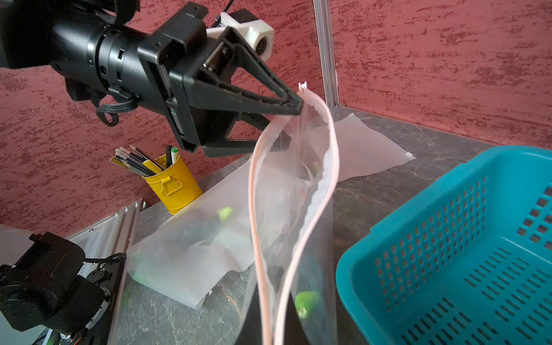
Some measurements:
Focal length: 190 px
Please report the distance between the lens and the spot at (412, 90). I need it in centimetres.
48.0 cm
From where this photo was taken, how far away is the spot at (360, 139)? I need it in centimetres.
49.1 cm
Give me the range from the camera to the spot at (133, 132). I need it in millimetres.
519 mm
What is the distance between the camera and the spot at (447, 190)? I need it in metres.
0.200 m
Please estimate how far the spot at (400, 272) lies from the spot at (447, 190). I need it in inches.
3.7 in
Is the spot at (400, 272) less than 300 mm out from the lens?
yes
